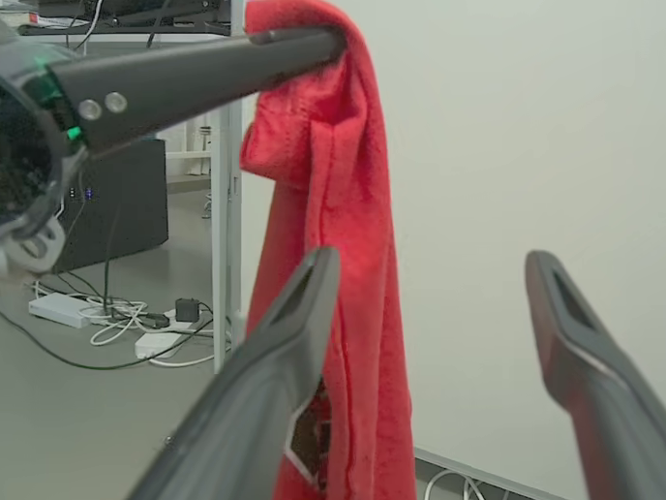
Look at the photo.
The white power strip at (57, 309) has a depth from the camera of 1.540 m.
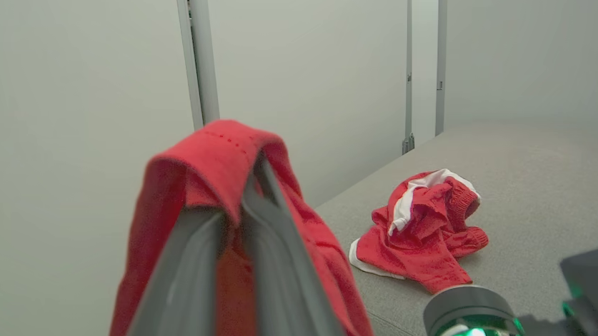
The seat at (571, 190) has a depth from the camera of 0.740 m.
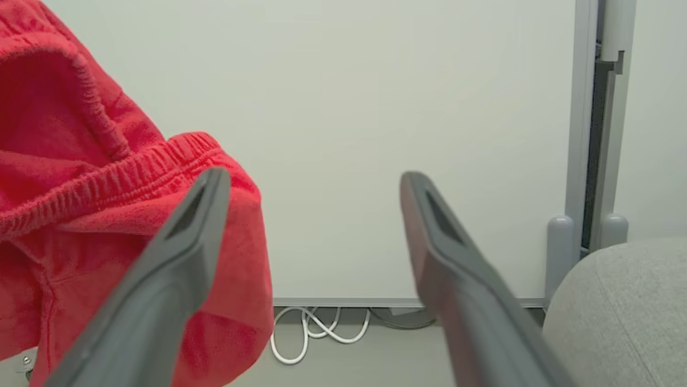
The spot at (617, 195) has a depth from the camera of 0.710 m.
